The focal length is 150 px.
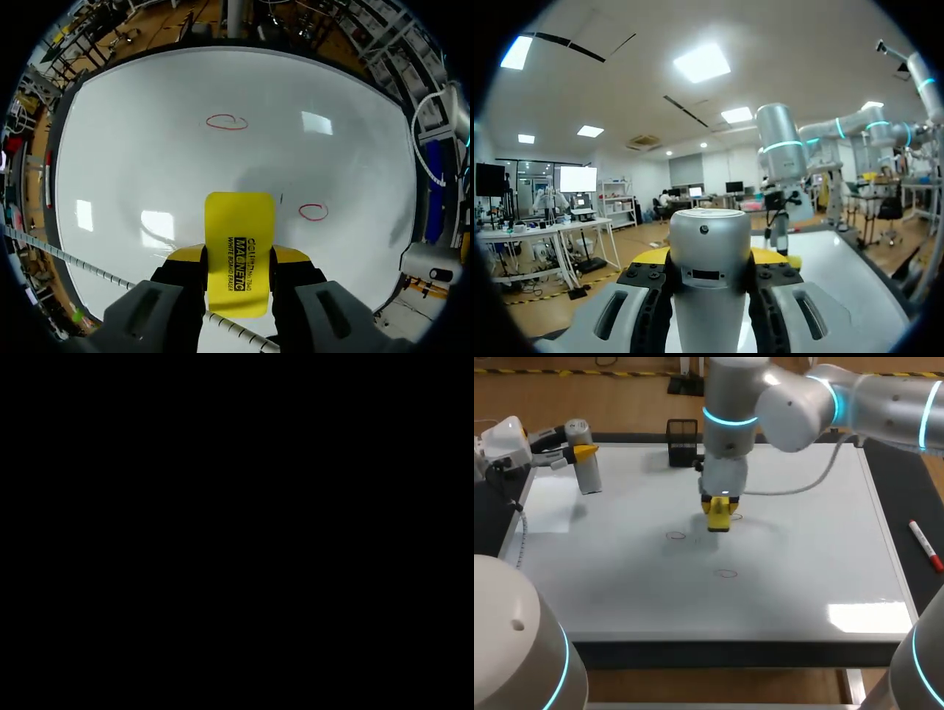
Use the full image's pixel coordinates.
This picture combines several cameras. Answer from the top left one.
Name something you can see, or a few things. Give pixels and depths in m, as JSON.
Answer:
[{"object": "eraser", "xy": [239, 220], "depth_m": 0.094}]

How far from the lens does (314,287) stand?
50 mm

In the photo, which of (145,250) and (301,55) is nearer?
(145,250)

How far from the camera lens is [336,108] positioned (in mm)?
192

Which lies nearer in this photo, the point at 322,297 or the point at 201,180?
the point at 322,297

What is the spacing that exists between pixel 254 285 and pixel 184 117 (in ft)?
0.631

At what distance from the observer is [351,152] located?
0.188 m

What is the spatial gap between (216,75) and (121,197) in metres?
0.214

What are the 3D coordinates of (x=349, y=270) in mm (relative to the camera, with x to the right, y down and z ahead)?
(185, 153, 177)

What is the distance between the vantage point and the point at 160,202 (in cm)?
16.7

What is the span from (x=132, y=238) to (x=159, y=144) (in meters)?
0.130

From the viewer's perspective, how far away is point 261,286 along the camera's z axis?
86mm

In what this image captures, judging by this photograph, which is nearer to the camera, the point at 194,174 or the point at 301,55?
the point at 194,174

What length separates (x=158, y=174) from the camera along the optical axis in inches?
6.66

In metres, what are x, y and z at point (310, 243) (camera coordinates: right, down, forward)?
(0.094, 0.084, 0.175)

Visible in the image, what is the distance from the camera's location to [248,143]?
17.8cm

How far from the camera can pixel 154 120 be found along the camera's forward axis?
17.4 cm

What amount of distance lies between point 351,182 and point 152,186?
0.272 m
